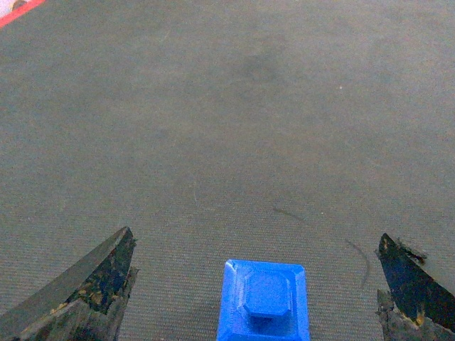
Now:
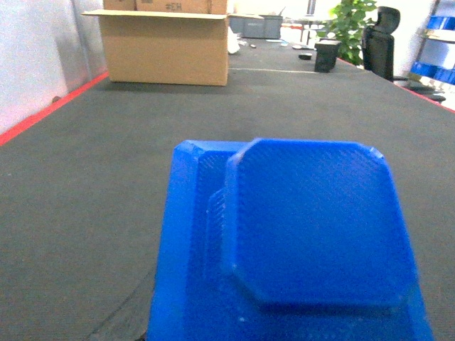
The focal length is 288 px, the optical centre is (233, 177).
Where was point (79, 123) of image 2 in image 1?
[36, 41]
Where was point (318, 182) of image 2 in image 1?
moved
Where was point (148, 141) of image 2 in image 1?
[120, 73]
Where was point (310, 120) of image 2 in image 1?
[372, 39]
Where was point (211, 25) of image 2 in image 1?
out of view
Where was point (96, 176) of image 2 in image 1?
[26, 137]
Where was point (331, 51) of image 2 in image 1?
out of view
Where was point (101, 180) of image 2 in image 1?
[30, 145]
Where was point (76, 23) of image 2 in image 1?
out of view
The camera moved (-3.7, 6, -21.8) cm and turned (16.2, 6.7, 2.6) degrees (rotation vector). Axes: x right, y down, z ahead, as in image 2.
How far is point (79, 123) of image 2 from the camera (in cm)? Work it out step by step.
In image 1: (36, 41)
Lens distortion: small
Corrected for the turn = (36, 41) rotated by (-16.2, -6.7, -2.6) degrees = (-2, 133)
Disparity in x = -2 − 79 = -81 px
Pixels from centre = -2 − 233 = -235 px
Depth = (focal length × move right − pixels from centre × move ahead) ÷ disparity = (288 × (-3.7) − (-235) × (-21.8)) ÷ (-81) = (-1065.6 − 5123) ÷ (-81) = -6188.6 ÷ (-81) = 76.4 cm
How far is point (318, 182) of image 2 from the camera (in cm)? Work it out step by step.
In image 1: it moved, so can't triangulate
Depth ≈ 6.9 cm
